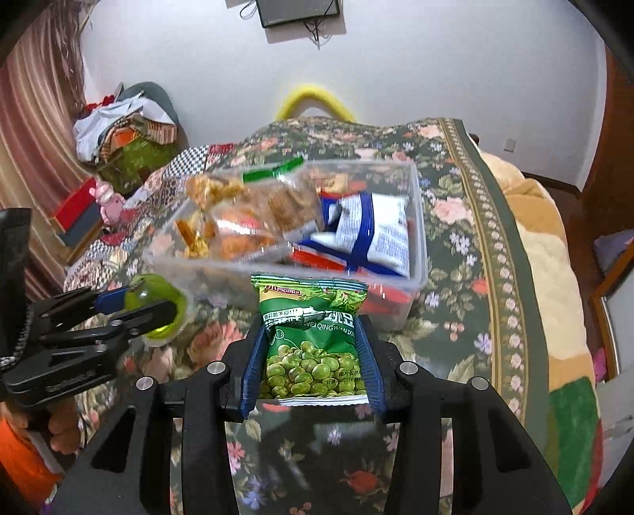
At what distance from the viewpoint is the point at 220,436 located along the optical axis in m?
0.049

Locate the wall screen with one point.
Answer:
(299,10)

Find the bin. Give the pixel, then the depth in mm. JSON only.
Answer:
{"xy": [419, 221], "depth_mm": 168}

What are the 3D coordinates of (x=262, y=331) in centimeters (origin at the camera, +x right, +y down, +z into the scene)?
(-2.0, 2.9, 10.1)

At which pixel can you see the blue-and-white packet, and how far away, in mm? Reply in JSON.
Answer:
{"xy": [380, 234], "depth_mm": 162}

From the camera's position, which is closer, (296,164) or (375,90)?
(296,164)

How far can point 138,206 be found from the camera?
789 mm

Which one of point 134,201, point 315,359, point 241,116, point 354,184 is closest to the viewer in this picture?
point 315,359

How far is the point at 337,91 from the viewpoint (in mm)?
1087

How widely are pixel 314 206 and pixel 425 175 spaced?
21.8 cm

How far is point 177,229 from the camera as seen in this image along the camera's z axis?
0.801 ft

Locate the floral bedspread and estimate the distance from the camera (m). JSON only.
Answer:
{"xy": [455, 221], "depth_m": 0.249}

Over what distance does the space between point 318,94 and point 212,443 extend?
1.442 m

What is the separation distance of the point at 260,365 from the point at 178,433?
5.83 inches

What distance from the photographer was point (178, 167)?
0.831m

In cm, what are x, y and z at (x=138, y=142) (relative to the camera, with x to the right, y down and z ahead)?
(-103.4, -72.9, 108.1)

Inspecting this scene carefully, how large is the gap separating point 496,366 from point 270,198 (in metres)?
0.231

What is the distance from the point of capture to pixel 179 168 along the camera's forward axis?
2.722 feet

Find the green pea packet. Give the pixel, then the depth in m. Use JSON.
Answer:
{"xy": [312, 337], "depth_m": 0.107}

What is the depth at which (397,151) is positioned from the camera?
1.303 feet

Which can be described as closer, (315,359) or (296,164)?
(315,359)

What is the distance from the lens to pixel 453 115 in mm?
1033
